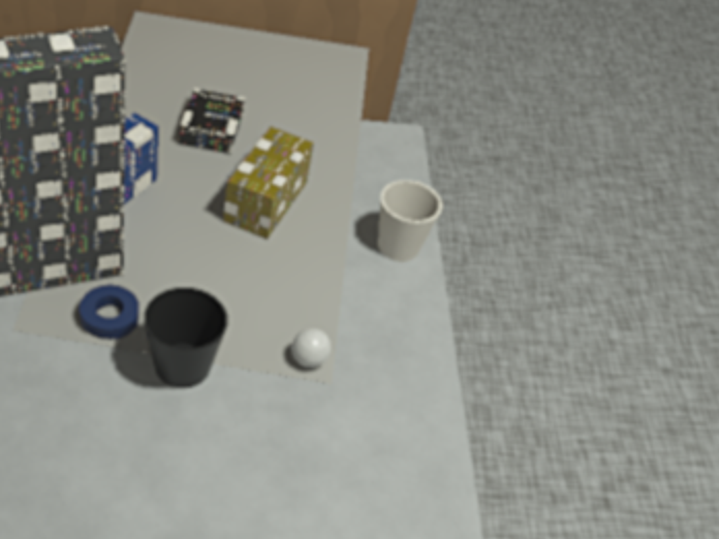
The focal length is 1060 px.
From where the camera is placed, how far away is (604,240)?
7.700 feet

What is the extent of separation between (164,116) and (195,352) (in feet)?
1.574

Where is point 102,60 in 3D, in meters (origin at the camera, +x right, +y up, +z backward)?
(-0.244, 0.198, -0.990)

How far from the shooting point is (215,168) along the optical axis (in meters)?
1.370

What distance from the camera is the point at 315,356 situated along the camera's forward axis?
1142 mm

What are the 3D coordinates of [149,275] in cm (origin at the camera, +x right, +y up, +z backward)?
(-24.5, -0.7, -122.2)

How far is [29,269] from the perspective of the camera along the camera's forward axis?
3.767 feet

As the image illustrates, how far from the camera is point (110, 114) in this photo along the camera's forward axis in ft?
3.411

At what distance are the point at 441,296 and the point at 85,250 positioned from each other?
0.422 m

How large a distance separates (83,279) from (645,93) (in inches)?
75.87

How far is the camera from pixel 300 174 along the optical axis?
132.7cm

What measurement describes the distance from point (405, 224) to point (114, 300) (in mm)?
349

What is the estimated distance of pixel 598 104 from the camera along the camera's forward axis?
106.10 inches

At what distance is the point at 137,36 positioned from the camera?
1.543 metres

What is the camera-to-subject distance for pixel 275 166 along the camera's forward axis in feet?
4.218

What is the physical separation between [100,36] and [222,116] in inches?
15.53

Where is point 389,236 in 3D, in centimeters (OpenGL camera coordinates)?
(3.5, 3.9, -127.8)
